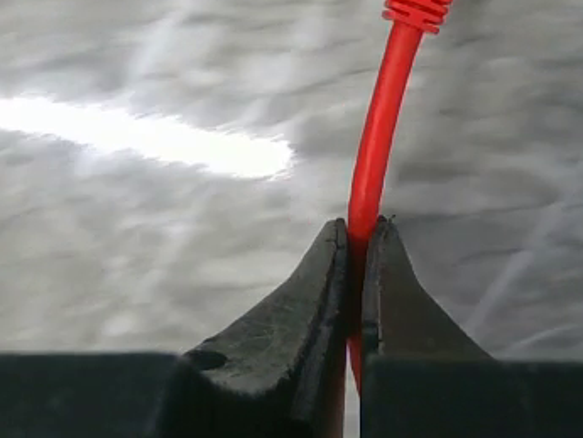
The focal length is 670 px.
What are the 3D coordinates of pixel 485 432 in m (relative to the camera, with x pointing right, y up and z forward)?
(0.009, -0.010, 0.032)

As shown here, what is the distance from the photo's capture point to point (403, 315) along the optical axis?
9.2 centimetres

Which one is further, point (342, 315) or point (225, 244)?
point (225, 244)

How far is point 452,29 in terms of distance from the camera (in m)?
0.148

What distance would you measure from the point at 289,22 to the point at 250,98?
0.82 inches

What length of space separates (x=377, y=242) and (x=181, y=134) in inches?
2.53

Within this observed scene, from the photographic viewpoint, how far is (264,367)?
0.074m

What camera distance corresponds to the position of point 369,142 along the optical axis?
5.12 inches

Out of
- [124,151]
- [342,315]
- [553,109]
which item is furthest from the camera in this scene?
[124,151]

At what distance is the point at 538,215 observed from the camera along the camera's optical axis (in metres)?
0.160

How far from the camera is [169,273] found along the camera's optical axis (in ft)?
0.596

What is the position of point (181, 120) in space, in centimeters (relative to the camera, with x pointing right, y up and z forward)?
(-2.7, 2.4, 16.7)

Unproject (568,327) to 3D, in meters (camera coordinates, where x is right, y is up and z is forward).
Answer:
(0.072, -0.028, 0.168)

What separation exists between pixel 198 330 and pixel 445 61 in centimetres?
9.6

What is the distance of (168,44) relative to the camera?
6.33 inches

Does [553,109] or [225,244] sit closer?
[553,109]

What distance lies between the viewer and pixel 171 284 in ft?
0.599

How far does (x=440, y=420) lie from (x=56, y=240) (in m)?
0.166

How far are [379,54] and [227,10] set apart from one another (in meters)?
0.037

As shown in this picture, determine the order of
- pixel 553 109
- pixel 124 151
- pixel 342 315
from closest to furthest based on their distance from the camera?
pixel 342 315 < pixel 553 109 < pixel 124 151

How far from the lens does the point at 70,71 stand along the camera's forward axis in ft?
0.549

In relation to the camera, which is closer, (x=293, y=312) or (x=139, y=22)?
(x=293, y=312)

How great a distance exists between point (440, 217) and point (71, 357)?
13.6 cm
